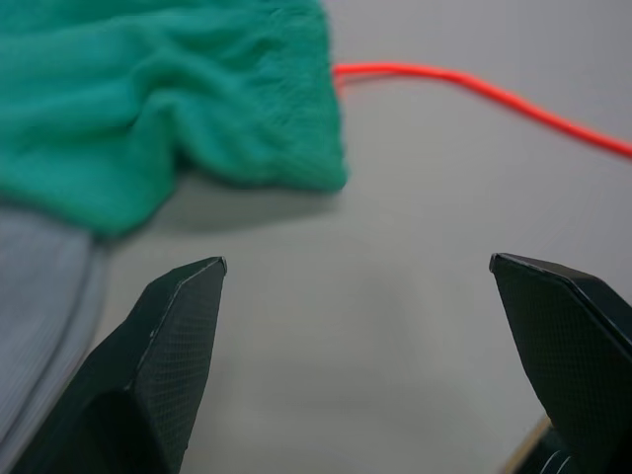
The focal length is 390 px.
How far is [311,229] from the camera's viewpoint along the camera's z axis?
0.161 meters

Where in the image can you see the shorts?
(169, 89)

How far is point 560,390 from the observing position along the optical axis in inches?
2.87

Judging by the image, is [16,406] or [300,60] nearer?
[16,406]

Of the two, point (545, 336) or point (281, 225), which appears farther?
point (281, 225)

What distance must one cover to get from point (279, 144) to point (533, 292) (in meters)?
0.108

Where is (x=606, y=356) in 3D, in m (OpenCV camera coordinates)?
(0.047, 0.020, 0.062)

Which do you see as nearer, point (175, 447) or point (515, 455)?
point (175, 447)

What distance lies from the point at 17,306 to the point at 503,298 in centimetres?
15.1

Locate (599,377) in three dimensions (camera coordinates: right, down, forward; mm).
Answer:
(47, 23, 63)

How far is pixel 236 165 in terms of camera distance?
0.520 feet

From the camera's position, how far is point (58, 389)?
0.116m

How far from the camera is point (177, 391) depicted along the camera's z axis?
0.067 metres

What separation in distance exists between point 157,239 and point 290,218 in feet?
0.176

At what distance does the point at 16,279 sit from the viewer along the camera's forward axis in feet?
0.441

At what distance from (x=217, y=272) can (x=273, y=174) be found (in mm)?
71

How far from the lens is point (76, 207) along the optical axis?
0.145 meters

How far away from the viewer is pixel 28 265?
5.43 inches
